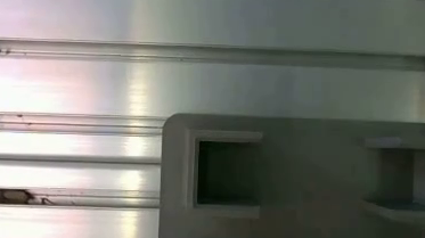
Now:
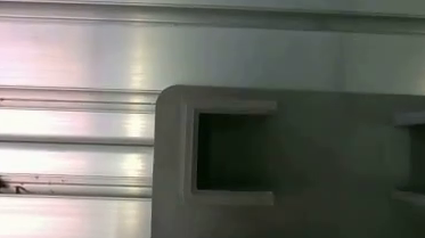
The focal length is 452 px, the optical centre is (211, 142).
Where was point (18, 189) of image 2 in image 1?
[44, 201]
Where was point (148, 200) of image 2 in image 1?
[156, 211]
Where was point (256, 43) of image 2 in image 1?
[248, 77]
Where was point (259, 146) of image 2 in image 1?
[250, 165]
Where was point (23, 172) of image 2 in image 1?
[48, 186]
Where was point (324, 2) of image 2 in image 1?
[306, 41]
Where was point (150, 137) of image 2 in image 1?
[158, 156]
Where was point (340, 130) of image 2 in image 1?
[319, 151]
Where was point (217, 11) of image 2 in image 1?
[214, 49]
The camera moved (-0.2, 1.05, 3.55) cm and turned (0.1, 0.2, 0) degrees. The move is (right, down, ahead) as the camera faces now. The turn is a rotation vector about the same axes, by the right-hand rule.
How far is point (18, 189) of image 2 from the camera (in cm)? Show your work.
Same point in image 1: (44, 201)
Lens distortion: small
With the camera's turn undone = (44, 201) rotated by (-0.1, -0.2, 0) degrees = (42, 202)
Shift in x = 42 - 18 = 24 px
Pixels from centre = 42 - 211 = -169 px
Depth = (focal length · move right - pixels from centre · move ahead) / shift = (452 · (-0.2) - (-169) · 3.55) / 24 = (-90.4 - (-599.95)) / 24 = 509.55 / 24 = 21.2 cm
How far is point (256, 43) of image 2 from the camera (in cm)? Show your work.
Same point in image 1: (248, 77)
Lens distortion: small
With the camera's turn undone = (248, 77) rotated by (-0.1, -0.2, 0) degrees = (246, 78)
Shift in y = 78 - 43 = 35 px
Pixels from centre = 78 - 142 = -64 px
Depth = (focal length · move down - pixels from centre · move ahead) / shift = (452 · 1.05 - (-64) · 3.55) / 35 = (474.6 - (-227.2)) / 35 = 701.8 / 35 = 20.1 cm
